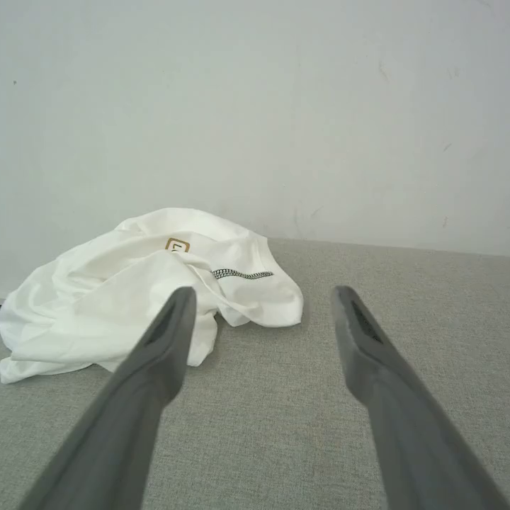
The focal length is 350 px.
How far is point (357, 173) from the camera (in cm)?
59.3
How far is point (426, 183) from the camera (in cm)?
57.9
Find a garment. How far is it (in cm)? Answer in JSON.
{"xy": [78, 312], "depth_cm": 28.5}
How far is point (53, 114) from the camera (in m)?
0.627
